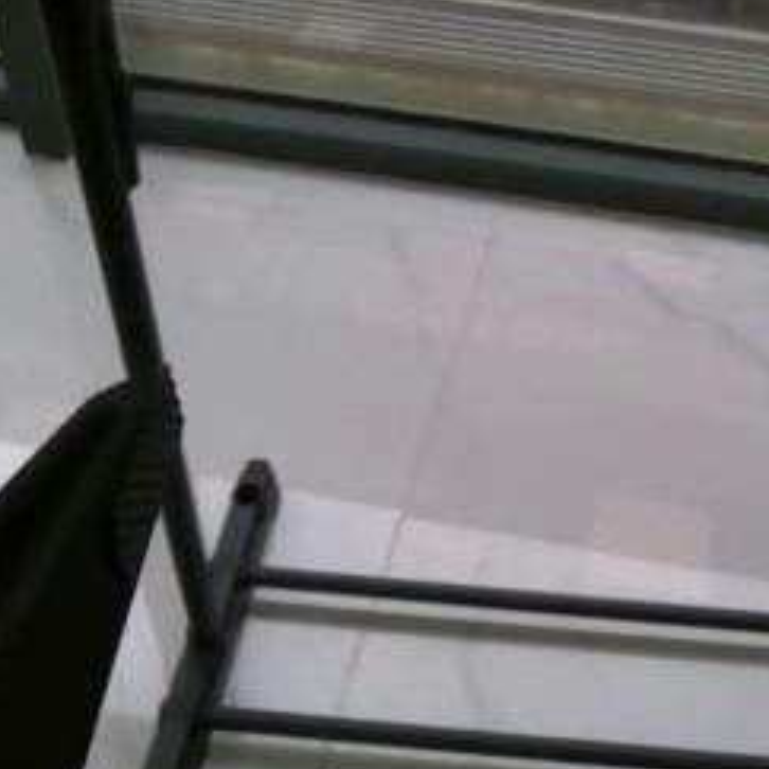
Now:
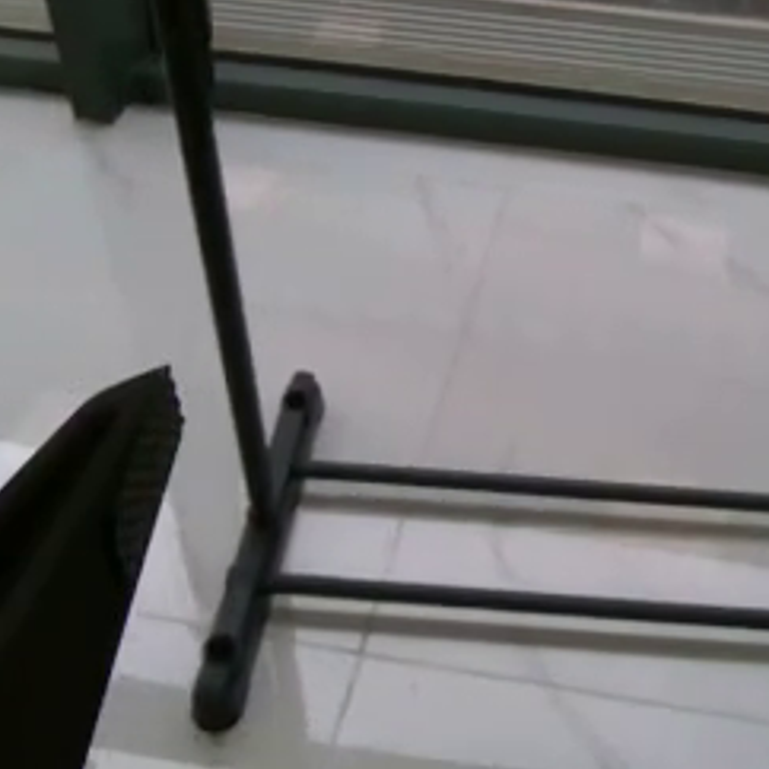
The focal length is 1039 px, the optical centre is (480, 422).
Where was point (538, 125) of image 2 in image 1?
[524, 171]
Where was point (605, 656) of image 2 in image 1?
out of view
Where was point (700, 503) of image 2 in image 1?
[693, 621]
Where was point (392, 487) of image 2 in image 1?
[352, 596]
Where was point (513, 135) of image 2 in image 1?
[497, 180]
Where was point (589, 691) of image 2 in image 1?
out of view
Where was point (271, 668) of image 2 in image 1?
out of view
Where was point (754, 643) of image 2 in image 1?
out of view
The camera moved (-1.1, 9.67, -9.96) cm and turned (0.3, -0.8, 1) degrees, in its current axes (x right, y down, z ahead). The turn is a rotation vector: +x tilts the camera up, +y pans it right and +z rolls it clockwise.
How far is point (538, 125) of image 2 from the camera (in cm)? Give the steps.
Same point in image 1: (524, 171)
Lens distortion: small
With the camera's turn undone = (524, 171) rotated by (-0.3, 0.8, -1) degrees = (534, 176)
Disparity in y = 176 - 125 = 51 px
Pixels from centre = 176 - 422 = -246 px
Depth = (focal length * move down - pixels from centre * move ahead) / disparity = (1039 * 9.67 - (-246) * (-9.96)) / 51 = (10047.13 - 2450.16) / 51 = 7596.97 / 51 = 149.0 cm
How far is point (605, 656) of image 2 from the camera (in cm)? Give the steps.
Same point in image 1: out of view, so can't triangulate
Depth ~ 88.7 cm
